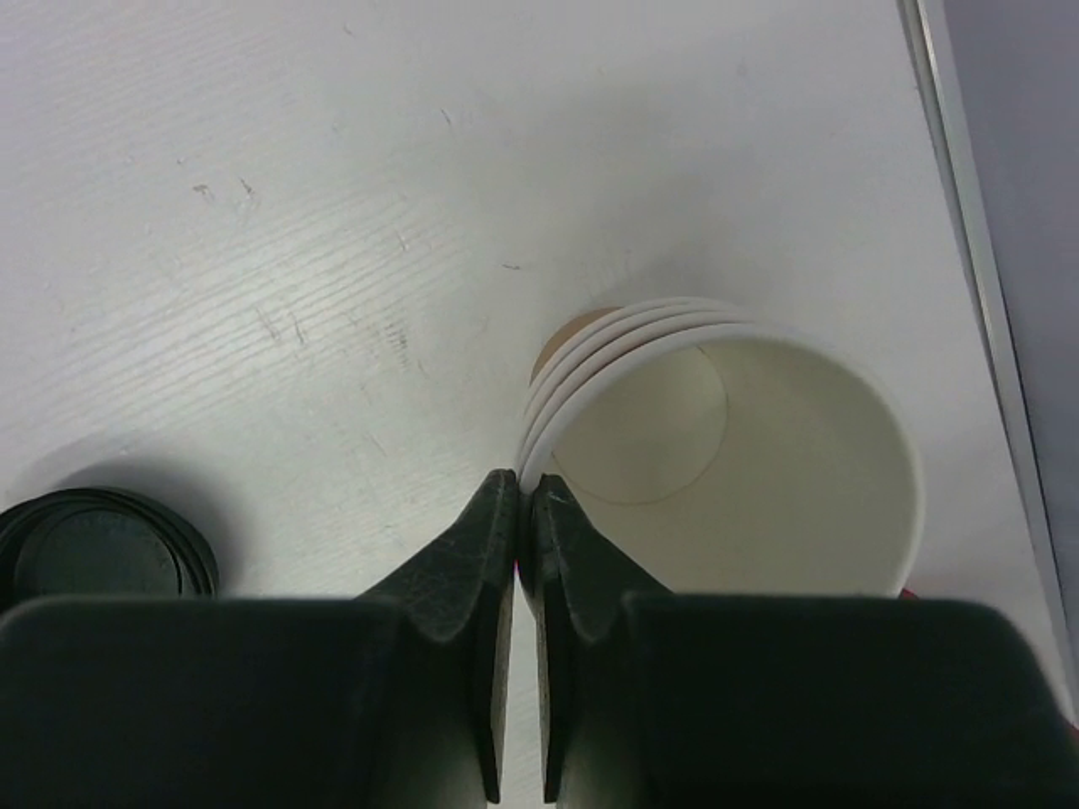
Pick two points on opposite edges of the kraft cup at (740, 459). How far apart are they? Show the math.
Actual span ≈ 9.0 cm
Edges: (521, 459), (917, 459)
Span in pixels = 917 − 521 = 396 px
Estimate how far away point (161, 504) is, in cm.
26.5
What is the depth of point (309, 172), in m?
0.248
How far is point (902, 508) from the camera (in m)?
0.150
